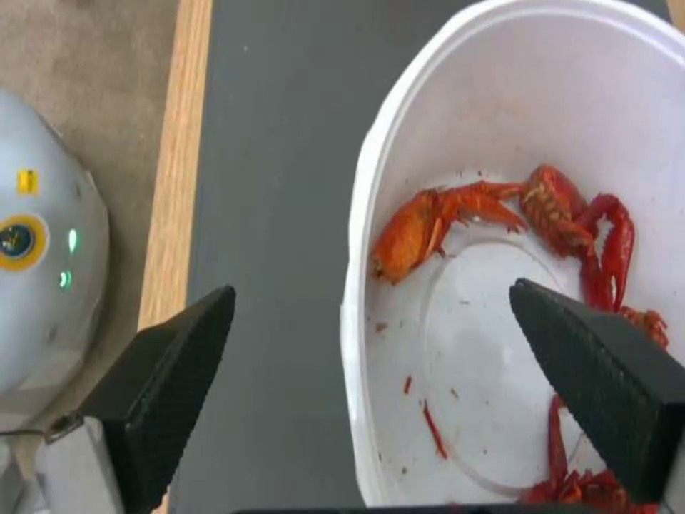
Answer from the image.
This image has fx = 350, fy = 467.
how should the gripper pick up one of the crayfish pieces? Close gently on the thicker part of the shell, since thin legs and claws could snap off.
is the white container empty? No, there are red-orange crayfish pieces in it.
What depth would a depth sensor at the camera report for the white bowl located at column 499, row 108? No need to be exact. 19 centimetres.
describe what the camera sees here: Looking down between two dark gripper fingers at a round white container with red-orange crayfish pieces in it, on a dark grey surface with a wood edge, and part of a rounded grey device with green lights on the left.
